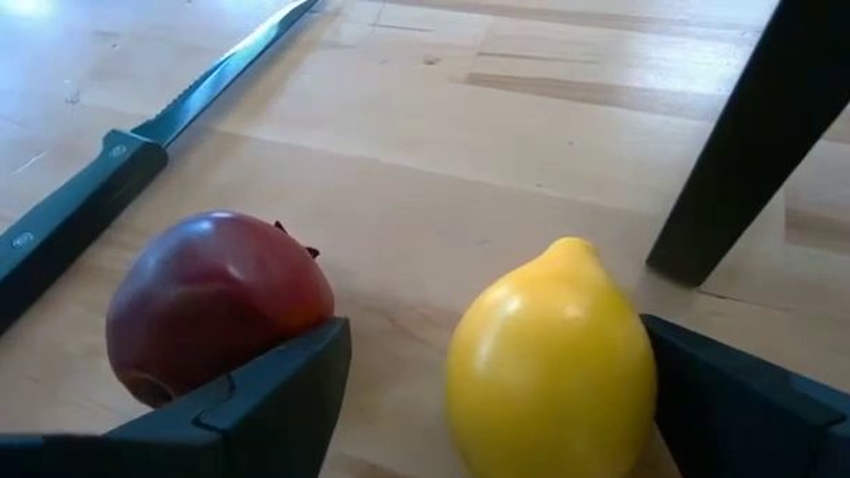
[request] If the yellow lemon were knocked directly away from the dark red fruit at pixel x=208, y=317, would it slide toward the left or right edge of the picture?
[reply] right
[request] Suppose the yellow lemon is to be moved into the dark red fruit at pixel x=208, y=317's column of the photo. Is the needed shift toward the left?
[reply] yes
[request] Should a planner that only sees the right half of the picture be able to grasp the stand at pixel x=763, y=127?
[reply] yes
